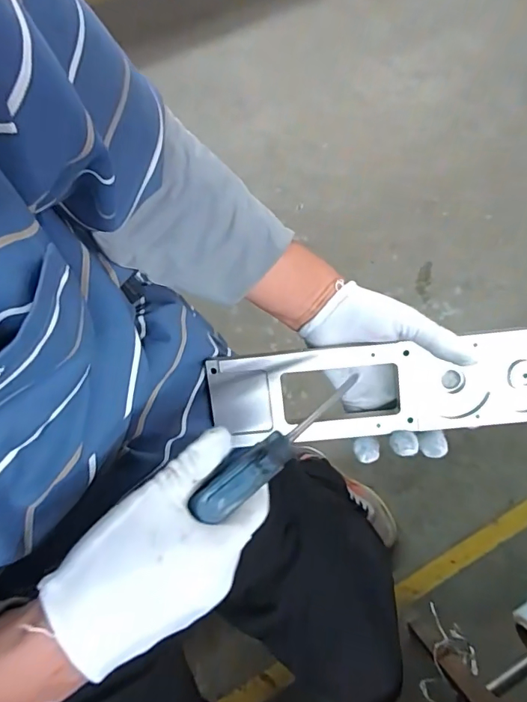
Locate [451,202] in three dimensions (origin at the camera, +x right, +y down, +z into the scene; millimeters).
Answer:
(450, -353, 1069)

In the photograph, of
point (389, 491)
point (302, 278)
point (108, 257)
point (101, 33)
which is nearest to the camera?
point (101, 33)

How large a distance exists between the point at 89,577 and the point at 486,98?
132.8 centimetres

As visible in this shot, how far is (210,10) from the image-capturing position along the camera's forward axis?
4.161 ft

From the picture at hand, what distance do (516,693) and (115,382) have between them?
2.811 ft

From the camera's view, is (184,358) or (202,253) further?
(184,358)

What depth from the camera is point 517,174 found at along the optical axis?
1.054 meters

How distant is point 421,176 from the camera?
3.575 ft

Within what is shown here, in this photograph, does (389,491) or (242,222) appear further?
(389,491)

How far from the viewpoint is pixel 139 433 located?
1.206 ft

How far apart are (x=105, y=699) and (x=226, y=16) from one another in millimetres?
1484

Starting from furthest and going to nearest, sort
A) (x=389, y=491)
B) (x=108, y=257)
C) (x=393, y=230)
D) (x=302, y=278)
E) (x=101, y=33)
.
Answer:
(x=393, y=230) → (x=389, y=491) → (x=302, y=278) → (x=108, y=257) → (x=101, y=33)

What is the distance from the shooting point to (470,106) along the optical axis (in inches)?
44.20

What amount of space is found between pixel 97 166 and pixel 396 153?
1043mm

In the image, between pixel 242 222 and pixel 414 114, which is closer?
pixel 242 222

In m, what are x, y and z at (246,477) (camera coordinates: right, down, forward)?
(-0.008, 0.074, 0.277)

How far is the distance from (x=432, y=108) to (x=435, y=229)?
0.333 meters

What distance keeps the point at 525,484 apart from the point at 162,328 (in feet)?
2.669

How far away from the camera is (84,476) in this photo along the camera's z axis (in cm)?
32.1

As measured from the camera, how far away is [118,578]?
0.808 feet

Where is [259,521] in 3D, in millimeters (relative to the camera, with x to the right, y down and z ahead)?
(-1, 106, 293)

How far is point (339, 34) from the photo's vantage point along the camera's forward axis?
1.247m

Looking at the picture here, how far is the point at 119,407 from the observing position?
0.334 meters
